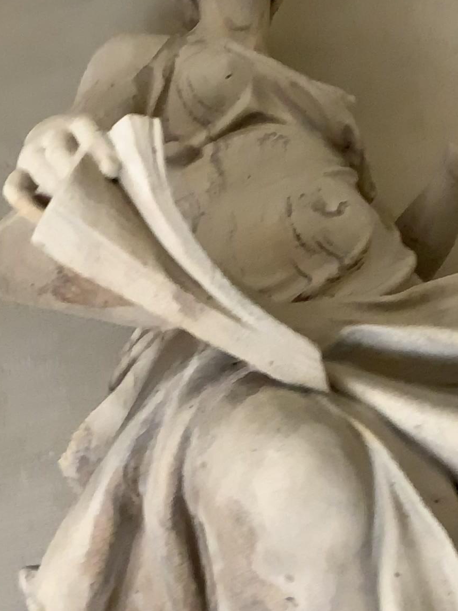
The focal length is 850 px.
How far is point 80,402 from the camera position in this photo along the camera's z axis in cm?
236

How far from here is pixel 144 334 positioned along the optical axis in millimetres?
1710

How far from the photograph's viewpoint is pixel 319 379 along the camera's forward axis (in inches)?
49.6

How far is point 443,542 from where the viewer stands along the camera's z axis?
117 centimetres

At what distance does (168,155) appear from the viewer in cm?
217

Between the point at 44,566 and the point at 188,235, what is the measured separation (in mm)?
586

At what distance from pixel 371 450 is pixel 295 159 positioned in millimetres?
1050

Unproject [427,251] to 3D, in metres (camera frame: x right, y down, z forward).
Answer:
(0.52, -0.14, 2.24)

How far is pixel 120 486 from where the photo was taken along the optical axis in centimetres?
136

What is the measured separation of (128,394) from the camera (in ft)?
5.51

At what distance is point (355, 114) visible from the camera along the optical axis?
123 inches

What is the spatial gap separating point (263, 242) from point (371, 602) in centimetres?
93

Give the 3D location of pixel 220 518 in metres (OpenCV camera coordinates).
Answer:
(-0.01, 0.29, 1.15)

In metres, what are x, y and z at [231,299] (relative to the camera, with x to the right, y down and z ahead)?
(0.00, -0.01, 1.27)

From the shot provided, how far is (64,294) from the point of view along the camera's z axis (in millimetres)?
1471

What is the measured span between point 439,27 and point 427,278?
159 centimetres
